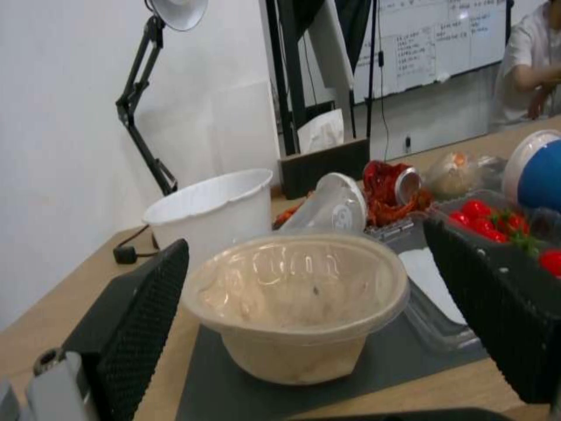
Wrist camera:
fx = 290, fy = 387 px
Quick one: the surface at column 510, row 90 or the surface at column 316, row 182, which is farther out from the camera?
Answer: surface at column 510, row 90
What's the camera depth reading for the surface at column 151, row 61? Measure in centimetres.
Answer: 55.3
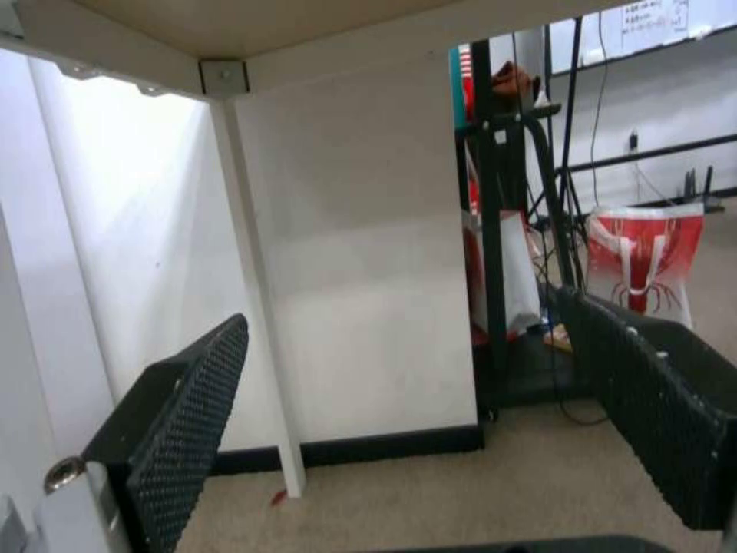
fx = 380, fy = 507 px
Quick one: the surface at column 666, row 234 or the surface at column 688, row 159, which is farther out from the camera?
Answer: surface at column 688, row 159
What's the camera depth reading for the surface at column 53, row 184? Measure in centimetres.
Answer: 78.2
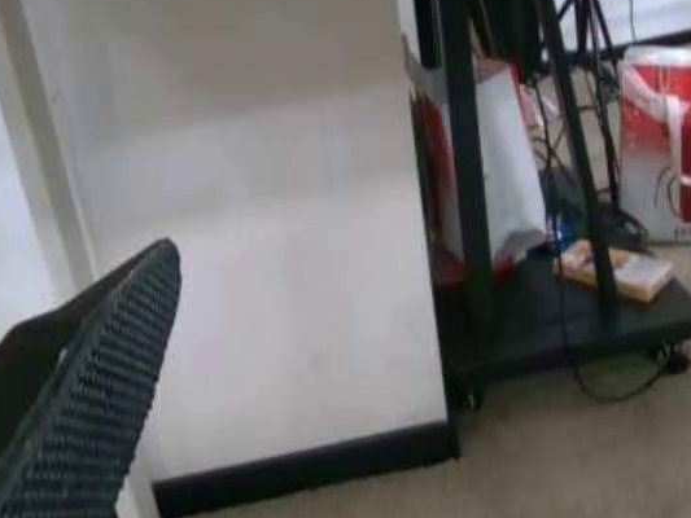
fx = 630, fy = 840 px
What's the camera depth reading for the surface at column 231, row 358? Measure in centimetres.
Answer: 89.8
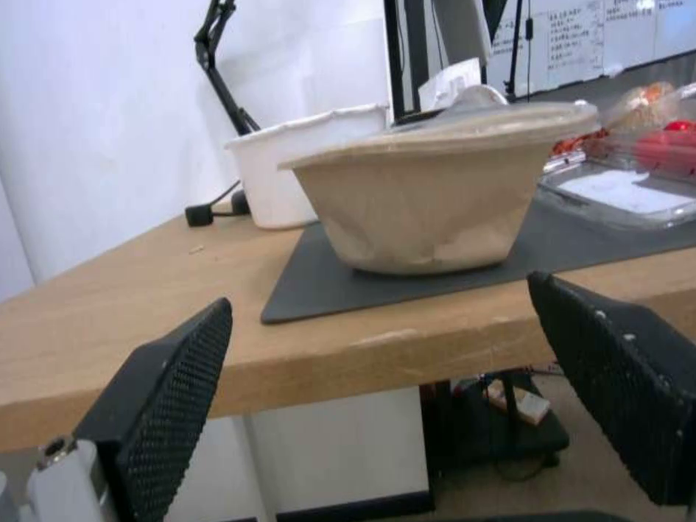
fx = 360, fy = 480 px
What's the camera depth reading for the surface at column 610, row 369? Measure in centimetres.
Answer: 8.1
